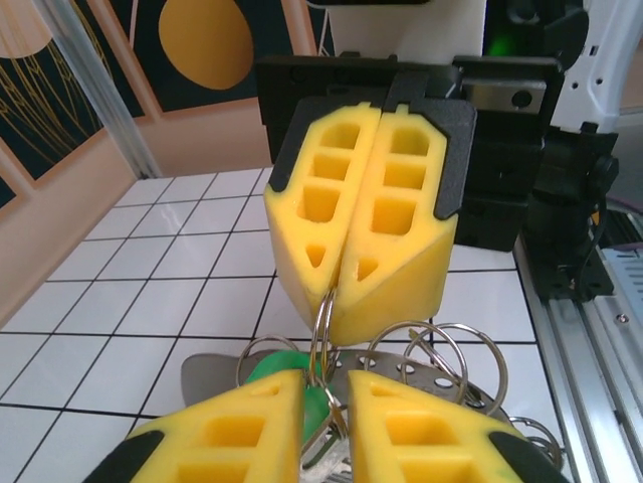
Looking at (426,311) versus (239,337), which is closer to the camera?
(426,311)

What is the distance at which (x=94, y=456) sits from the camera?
0.388 m

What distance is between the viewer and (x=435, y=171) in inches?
4.00

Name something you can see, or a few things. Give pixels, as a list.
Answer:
- keyring [324,321]
- green tag [273,369]

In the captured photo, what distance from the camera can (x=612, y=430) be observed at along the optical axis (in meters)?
0.313

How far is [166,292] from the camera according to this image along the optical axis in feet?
1.816

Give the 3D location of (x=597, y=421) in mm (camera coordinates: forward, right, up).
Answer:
(320, 226, -144)

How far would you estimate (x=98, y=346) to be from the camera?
0.501 m

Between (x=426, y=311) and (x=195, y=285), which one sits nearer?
(x=426, y=311)

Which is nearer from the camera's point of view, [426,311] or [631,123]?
[426,311]

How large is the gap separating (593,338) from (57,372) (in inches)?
23.44

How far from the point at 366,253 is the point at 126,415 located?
428 millimetres

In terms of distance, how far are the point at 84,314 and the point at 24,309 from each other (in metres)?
0.121

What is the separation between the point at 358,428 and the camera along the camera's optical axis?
0.223ft

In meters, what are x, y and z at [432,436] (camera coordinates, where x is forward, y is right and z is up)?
(0.072, 0.021, -0.035)

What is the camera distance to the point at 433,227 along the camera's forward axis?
94mm

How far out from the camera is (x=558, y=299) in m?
0.412

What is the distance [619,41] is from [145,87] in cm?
77.2
